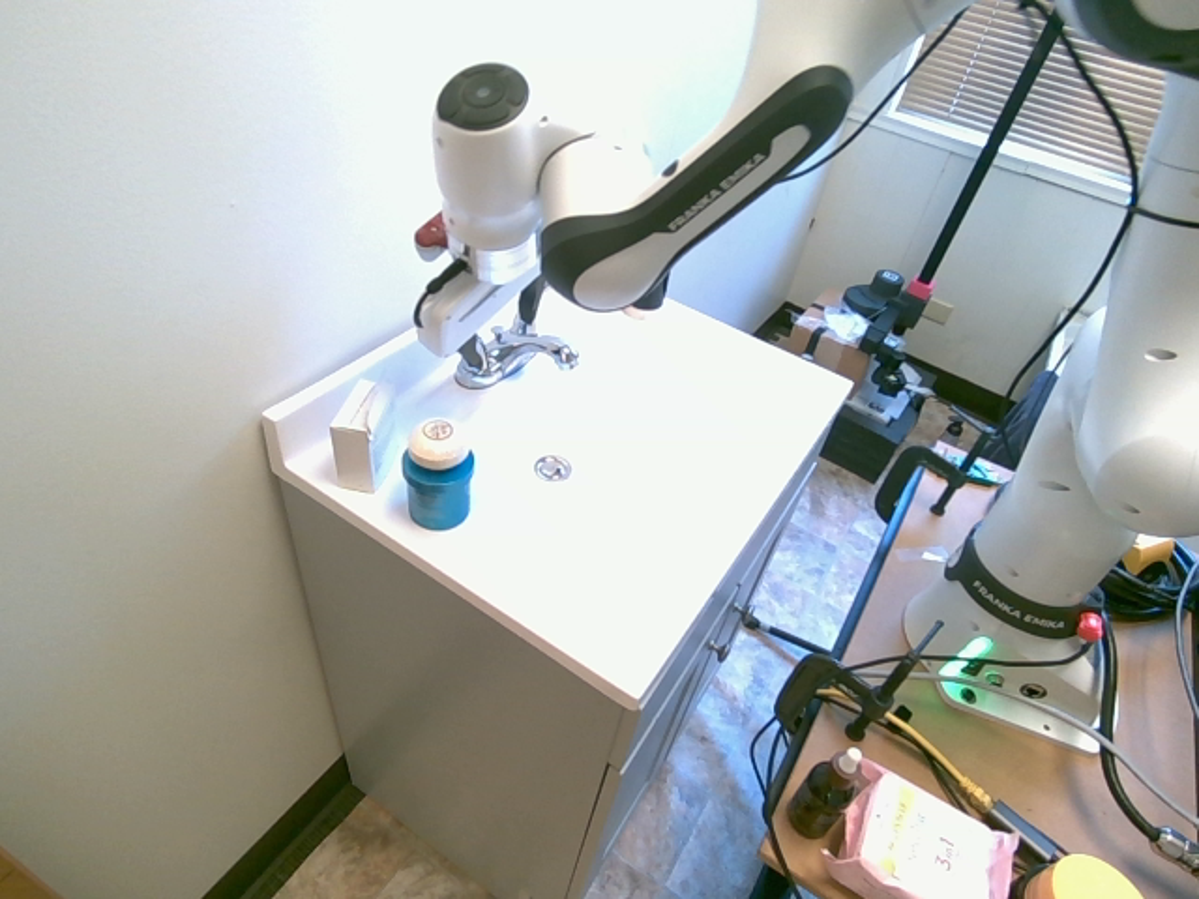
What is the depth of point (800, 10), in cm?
46.4
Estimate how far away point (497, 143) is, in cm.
54.9
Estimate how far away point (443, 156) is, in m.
0.57
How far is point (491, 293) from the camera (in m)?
0.73
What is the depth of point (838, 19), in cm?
46.0
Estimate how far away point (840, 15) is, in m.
0.46
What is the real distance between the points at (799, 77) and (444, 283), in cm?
34.5
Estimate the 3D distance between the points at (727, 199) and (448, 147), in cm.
21.3
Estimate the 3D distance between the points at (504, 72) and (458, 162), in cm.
7.5
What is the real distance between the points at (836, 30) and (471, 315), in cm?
39.9
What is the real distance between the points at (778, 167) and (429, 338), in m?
0.36
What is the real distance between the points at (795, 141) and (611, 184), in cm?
13.9
